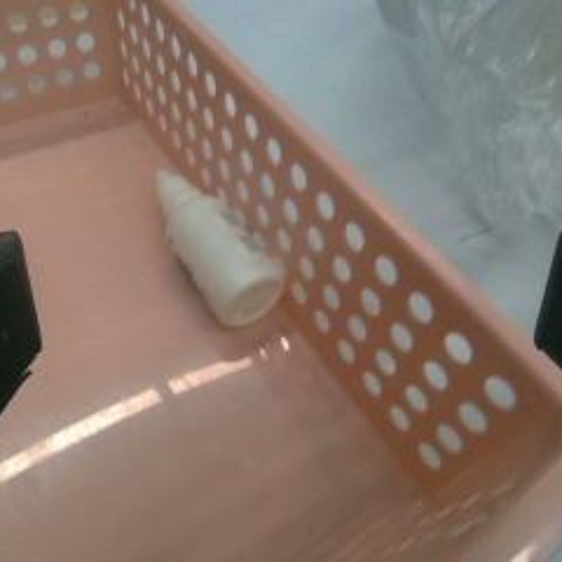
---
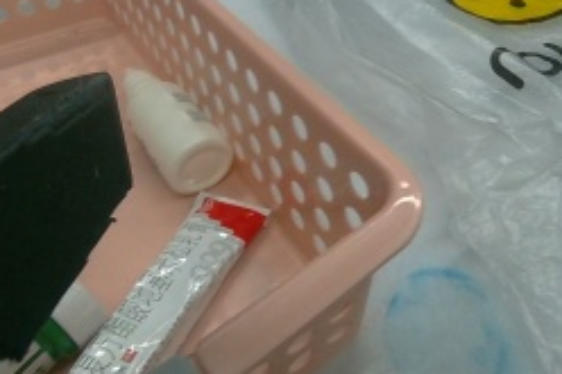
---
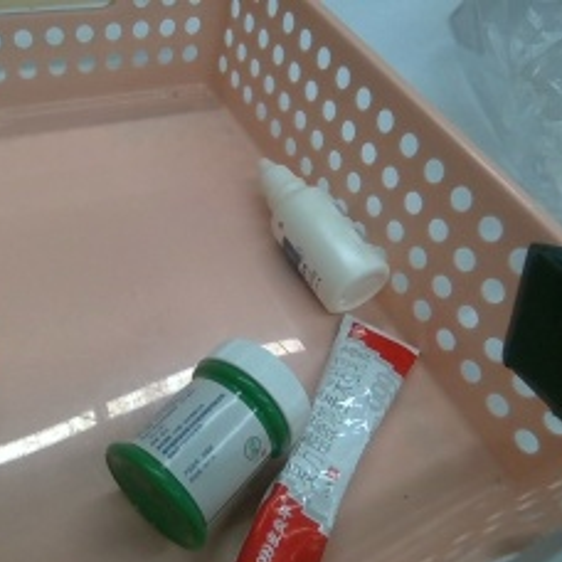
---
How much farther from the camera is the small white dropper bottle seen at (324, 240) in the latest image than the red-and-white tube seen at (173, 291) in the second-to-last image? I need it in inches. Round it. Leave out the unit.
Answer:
2
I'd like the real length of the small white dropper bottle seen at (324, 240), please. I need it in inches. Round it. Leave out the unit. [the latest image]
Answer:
3
